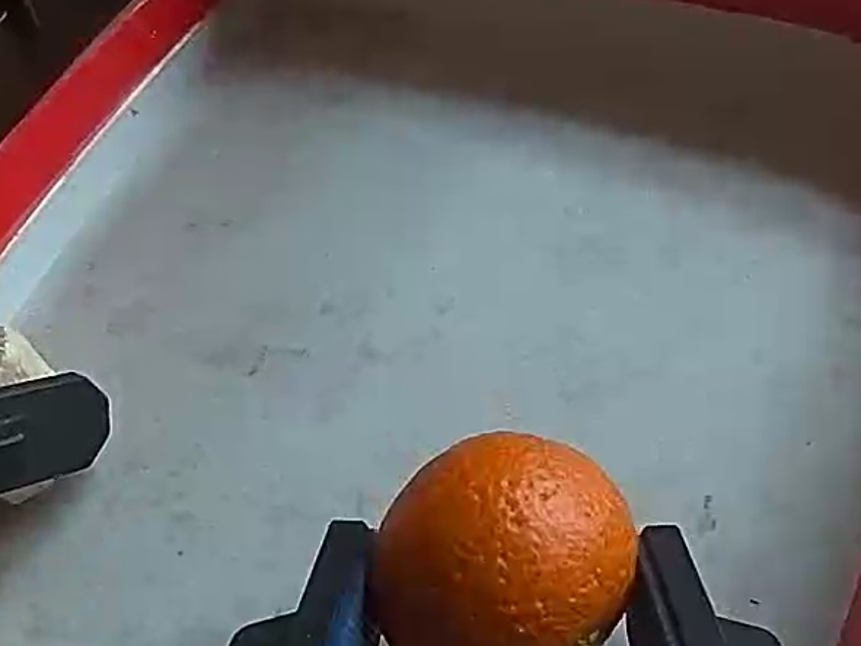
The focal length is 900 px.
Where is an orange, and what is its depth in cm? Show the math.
Position in the image: (507, 547)
Opposite edges: (378, 543), (629, 586)
Span in pixels = sqrt((629 - 378)^2 + (586 - 543)^2) = 255 px
Actual span: about 3.2 cm
Distance from the camera = focal length * actual span / span in pixels = 900 * 3.2 / 255 = 11.3 cm
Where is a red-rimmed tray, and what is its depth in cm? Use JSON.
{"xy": [378, 191], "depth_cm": 19.6}
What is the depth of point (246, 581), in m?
0.150
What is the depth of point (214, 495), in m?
0.161
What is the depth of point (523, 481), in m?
0.108
